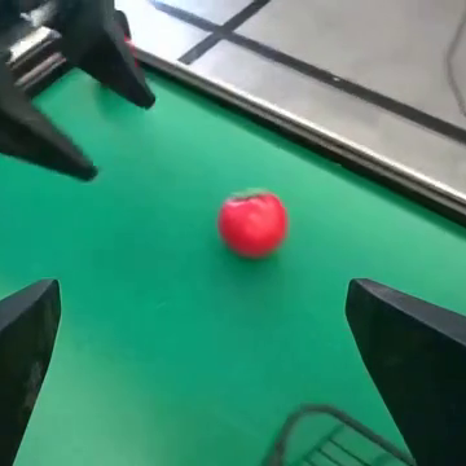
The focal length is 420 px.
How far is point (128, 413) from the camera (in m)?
0.382
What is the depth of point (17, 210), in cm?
51.9
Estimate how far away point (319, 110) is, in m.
1.781
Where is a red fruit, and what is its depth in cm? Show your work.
Position in the image: (251, 214)
Endpoints: (218, 224), (286, 224)
Span in pixels = 286 - 218 = 68 px
Actual span ≈ 6.7 cm
Distance = focal length × actual span / span in pixels = 420 × 6.7 / 68 = 41.4 cm
